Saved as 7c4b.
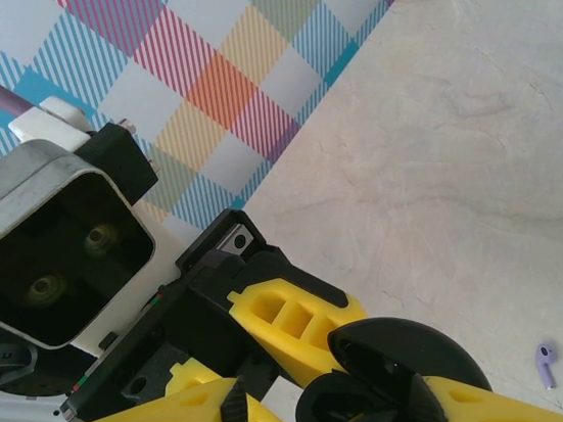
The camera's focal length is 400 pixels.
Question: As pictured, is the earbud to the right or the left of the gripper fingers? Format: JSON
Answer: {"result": "right"}

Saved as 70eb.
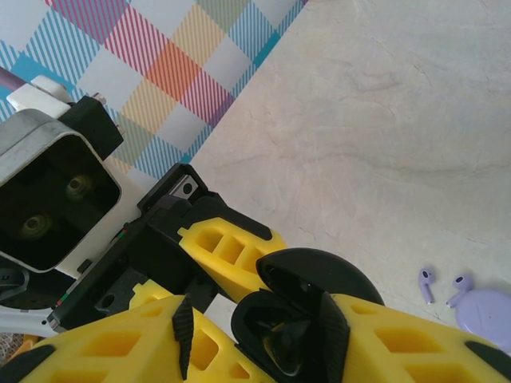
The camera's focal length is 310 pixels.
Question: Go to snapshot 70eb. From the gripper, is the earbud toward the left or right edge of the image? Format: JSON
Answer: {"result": "right"}

